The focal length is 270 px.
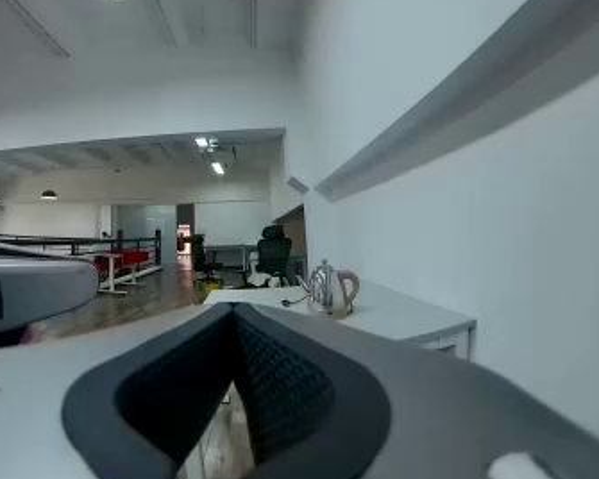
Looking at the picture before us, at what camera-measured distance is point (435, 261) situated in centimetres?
109.2

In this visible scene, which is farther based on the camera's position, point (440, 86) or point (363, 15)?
point (363, 15)

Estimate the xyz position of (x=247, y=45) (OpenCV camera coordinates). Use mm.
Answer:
(-490, -2047, 2354)

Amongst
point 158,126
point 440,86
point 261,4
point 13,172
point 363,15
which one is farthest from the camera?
point 13,172

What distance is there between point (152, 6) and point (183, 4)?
31.5 cm

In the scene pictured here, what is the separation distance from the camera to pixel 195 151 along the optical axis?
4.607m

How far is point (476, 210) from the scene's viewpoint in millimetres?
831

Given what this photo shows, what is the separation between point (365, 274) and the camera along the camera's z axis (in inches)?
72.71

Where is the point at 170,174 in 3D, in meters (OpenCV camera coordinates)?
(-2.490, -1.209, 4.743)

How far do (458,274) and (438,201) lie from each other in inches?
10.91

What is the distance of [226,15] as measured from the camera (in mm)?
1989

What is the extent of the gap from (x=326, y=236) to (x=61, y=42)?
3.638m

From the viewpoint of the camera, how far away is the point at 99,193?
4.451 m

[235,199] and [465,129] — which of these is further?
[235,199]

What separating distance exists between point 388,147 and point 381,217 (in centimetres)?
40.4

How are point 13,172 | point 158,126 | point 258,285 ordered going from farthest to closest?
1. point 13,172
2. point 258,285
3. point 158,126

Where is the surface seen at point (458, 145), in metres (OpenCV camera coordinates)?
(0.553, -0.291, 0.849)

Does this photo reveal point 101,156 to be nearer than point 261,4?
No

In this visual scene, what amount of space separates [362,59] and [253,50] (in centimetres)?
189.6

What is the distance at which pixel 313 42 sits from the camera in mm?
1711

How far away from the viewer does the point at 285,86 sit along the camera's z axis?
2.438 metres

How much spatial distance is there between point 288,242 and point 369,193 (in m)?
1.714

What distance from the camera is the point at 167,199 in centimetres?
473.3
